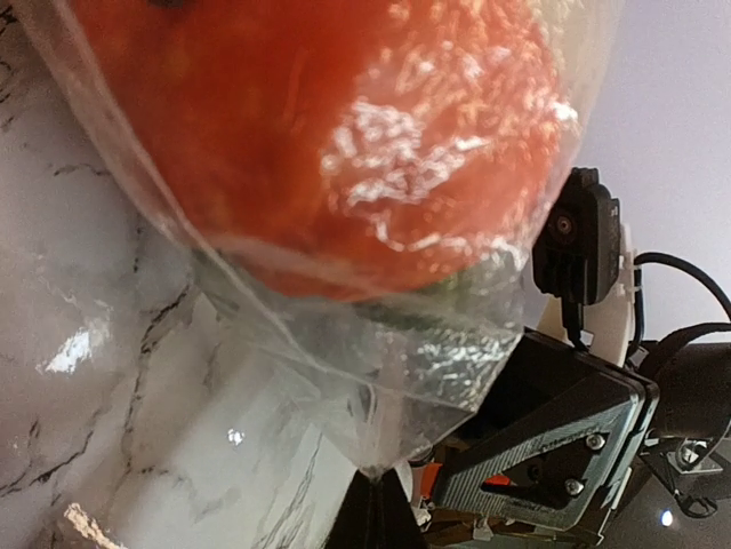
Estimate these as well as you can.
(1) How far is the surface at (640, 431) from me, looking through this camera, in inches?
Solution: 4.9
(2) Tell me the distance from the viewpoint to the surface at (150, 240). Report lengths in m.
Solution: 0.075
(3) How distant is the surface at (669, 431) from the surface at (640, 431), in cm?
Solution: 6.3
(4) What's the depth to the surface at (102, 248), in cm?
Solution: 6.3
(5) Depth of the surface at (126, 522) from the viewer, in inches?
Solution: 2.7
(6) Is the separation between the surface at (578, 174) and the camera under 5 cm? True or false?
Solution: false
